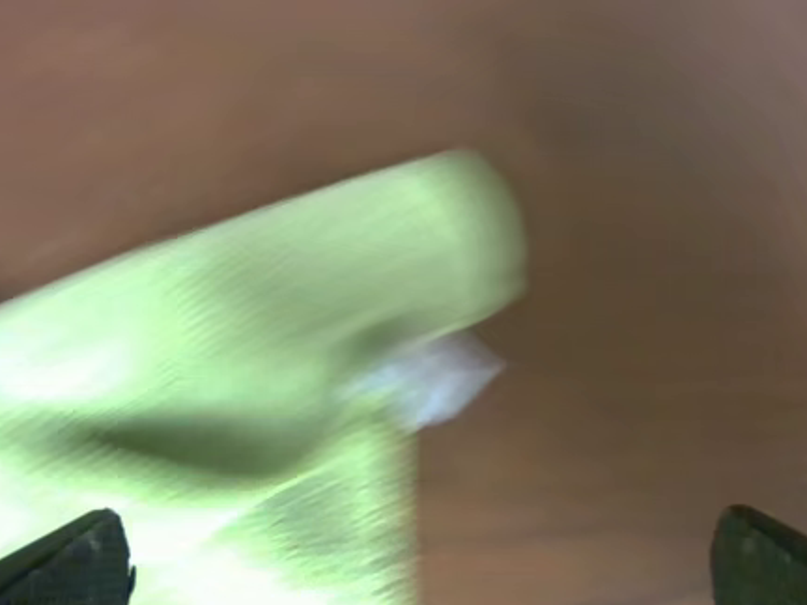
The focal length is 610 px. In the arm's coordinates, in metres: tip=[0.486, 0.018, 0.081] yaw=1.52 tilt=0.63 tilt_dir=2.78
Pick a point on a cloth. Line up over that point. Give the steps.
Cloth: at (148, 393)
Going straight down, the gripper lands at: (347, 501)
Gap right in the picture ≈ -0.057 m
Gap up in the picture ≈ 0.030 m
Picture right, in the arm's axes = (cos(yaw), sin(yaw)) = (cos(1.52), sin(1.52)) = (0.051, 0.999)
Picture up, in the arm's axes = (-sin(yaw), cos(yaw)) = (-0.999, 0.051)
Move = gap right · picture right + gap up · picture up = -0.057 · (0.051, 0.999) + 0.030 · (-0.999, 0.051) = (-0.033, -0.055) m
New position = tip + move = (0.486, 0.018) + (-0.033, -0.055) = (0.453, -0.037) m
Distance to move = √((-0.033)² + (-0.055)²) = 0.064 m
Lined up before the move (within 0.02 m)? 0.064 ≥ 0.02, so no
